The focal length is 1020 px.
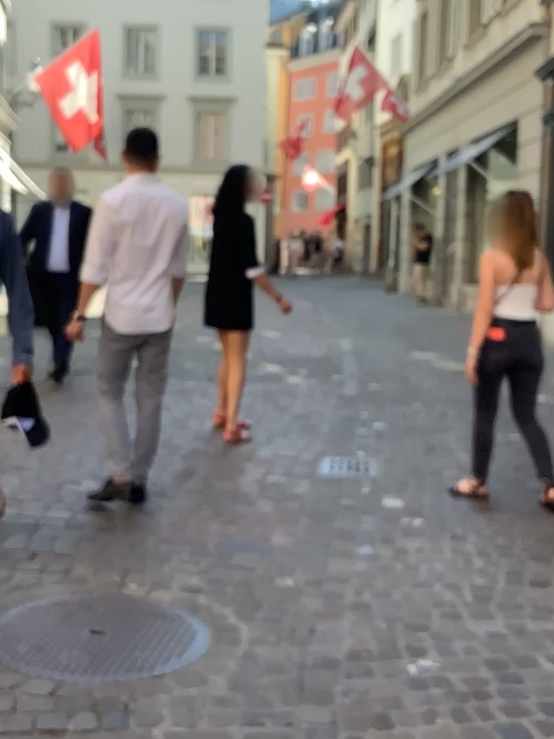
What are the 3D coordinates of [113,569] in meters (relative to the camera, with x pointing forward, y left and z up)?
(3.93, 0.63, -0.77)

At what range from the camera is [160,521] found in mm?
4591

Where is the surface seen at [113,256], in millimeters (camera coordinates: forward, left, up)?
(4704, 762, 526)

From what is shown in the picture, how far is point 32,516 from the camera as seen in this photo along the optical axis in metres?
4.52

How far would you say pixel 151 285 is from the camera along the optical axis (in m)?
4.69

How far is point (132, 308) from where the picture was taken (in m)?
4.71

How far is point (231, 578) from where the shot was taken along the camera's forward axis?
3.90 m

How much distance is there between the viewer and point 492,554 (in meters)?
4.23

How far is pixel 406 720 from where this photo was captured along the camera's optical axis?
9.20 feet

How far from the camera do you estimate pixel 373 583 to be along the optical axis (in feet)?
12.7

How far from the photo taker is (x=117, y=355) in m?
4.77

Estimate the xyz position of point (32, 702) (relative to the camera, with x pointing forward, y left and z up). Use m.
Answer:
(2.80, 0.67, -0.91)
